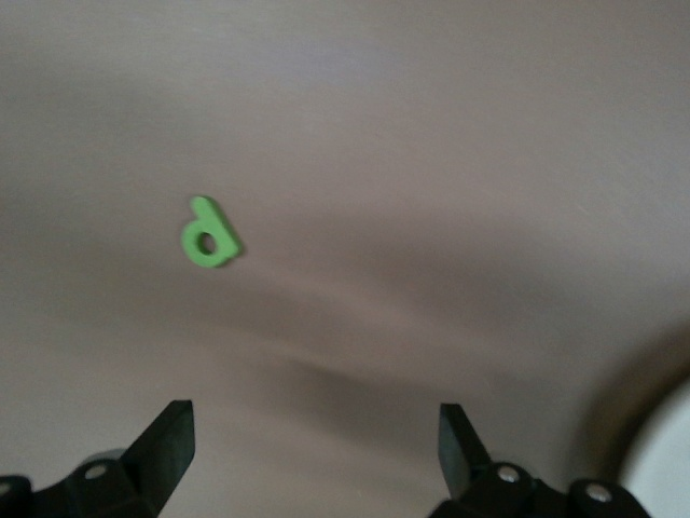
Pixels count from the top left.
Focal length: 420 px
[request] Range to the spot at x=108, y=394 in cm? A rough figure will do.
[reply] Looks like 24 cm.
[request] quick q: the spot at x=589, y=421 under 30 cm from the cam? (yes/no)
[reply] yes
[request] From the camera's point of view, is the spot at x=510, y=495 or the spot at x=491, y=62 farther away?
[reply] The spot at x=491, y=62 is further.
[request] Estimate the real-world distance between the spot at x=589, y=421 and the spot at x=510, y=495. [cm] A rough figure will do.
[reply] Roughly 15 cm.
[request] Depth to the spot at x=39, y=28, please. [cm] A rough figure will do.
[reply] Roughly 19 cm from the viewpoint.
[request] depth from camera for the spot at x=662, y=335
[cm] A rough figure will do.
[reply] 20 cm or so.
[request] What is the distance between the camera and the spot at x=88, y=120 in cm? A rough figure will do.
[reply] About 20 cm.
